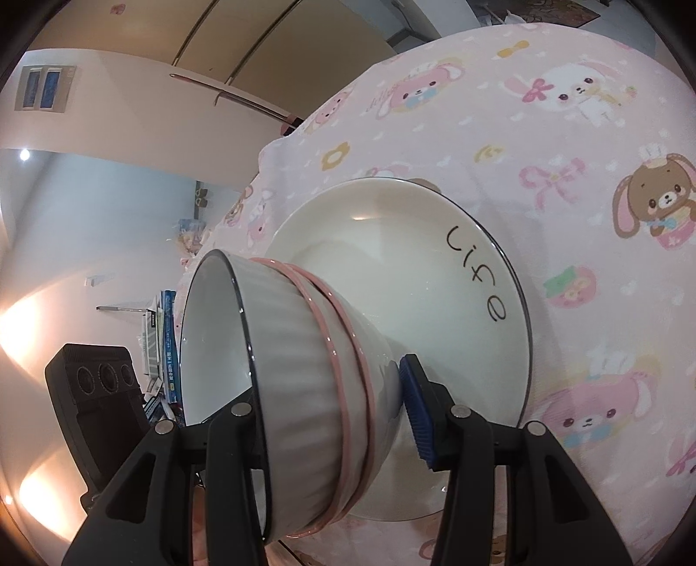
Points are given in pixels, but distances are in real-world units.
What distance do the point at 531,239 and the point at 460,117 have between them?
0.337ft

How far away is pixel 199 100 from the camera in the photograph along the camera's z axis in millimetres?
1029

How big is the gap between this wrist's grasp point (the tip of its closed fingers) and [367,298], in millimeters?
46

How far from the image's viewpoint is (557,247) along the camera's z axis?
110 millimetres

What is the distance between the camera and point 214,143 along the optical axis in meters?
1.35

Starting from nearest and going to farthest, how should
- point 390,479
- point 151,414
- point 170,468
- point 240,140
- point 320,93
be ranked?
1. point 170,468
2. point 390,479
3. point 151,414
4. point 320,93
5. point 240,140

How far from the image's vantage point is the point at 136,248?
2.09 metres

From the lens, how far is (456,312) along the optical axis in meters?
0.12

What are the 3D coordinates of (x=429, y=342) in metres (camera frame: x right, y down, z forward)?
(0.042, 0.026, 0.129)

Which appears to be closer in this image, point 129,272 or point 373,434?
point 373,434

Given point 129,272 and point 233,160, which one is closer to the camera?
point 233,160

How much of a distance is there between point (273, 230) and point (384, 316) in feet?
0.54

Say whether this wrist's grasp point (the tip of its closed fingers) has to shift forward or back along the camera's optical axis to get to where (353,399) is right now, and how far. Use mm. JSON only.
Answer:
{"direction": "back", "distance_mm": 50}

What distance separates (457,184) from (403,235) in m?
0.06

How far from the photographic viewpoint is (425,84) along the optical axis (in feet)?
0.56

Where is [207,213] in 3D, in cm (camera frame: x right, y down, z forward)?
(-157.8, -87.6, 265.1)

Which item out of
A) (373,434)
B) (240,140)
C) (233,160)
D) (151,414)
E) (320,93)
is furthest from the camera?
(233,160)

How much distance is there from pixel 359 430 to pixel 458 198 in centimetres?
14.4

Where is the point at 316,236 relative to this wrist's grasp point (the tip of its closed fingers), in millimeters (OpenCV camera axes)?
(-24, -76, 63)

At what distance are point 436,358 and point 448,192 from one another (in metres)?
0.10

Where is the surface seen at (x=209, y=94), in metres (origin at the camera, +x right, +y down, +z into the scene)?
(-0.747, -1.067, 1.014)

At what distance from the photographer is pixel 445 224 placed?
11.9 centimetres

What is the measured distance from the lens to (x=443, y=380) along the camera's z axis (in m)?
0.12

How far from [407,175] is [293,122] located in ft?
4.48

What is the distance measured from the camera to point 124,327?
1.74 metres

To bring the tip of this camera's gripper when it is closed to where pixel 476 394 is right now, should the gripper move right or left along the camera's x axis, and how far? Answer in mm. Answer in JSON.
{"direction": "right", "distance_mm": 58}

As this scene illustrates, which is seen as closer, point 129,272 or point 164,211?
point 129,272
